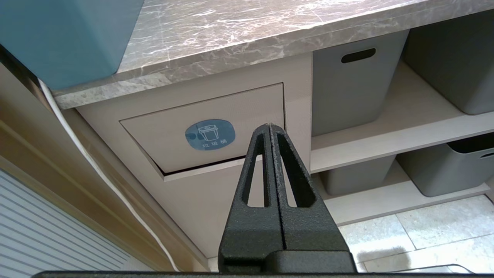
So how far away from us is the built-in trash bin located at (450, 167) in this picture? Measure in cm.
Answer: 83 centimetres
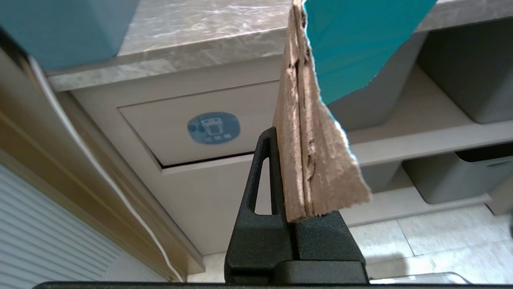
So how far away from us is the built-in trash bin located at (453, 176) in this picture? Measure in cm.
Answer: 86 centimetres
